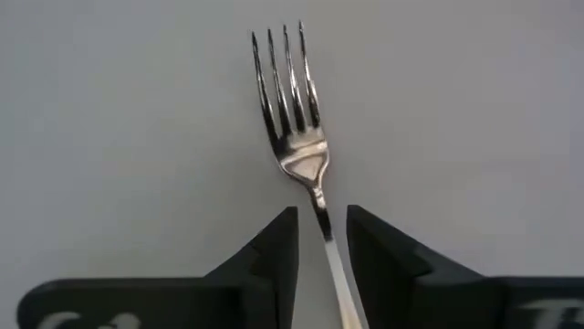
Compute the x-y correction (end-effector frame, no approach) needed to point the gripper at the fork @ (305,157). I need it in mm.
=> 6 mm left, 22 mm up.
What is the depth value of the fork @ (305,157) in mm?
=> 106 mm.
